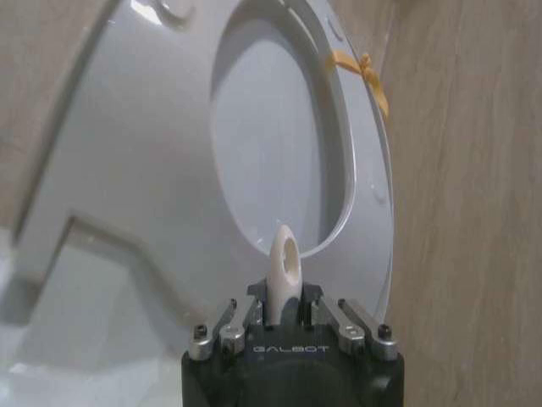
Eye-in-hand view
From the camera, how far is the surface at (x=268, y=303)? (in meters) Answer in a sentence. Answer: That's 0.175 m.
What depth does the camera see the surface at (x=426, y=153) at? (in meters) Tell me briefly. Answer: About 0.712 m.
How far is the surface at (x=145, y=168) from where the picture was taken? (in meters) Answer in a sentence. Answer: It's roughly 0.231 m from the lens.
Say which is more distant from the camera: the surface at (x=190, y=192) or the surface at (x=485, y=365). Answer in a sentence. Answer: The surface at (x=485, y=365), it's more distant.
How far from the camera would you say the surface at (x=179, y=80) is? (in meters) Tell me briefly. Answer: Roughly 0.240 m.
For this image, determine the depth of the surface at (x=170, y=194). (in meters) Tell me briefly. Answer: About 0.242 m from the camera.
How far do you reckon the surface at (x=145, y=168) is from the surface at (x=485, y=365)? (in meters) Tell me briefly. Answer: 0.586 m or so.
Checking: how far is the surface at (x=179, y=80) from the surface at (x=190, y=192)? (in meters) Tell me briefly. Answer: ~0.074 m
